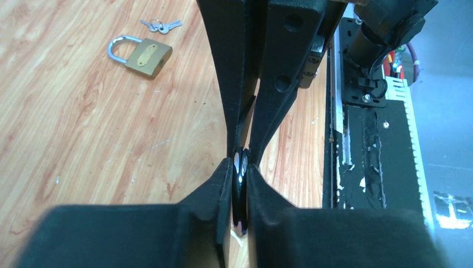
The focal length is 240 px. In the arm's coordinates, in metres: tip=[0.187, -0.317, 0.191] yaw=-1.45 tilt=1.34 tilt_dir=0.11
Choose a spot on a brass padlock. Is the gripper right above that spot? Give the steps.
Brass padlock: pixel (148, 58)
Spot straight below the gripper: (235, 213)
Error right in the image ≈ -0.147 m
Error up in the image ≈ 0.231 m
Image right, in the arm's axes = (cos(yaw), sin(yaw)) = (cos(-1.45), sin(-1.45)) = (0.121, -0.993)
Image up, in the arm's axes = (-sin(yaw), cos(yaw)) = (0.993, 0.121)
Move = error right · image right + error up · image up = -0.147 · (0.121, -0.993) + 0.231 · (0.993, 0.121) = (0.212, 0.174) m
Target = tip + move = (0.187, -0.317) + (0.212, 0.174) = (0.399, -0.143) m
Length of the move = √(0.212² + 0.174²) = 0.274 m
Lined up (within 0.02 m)? 0.274 ≥ 0.02, so no
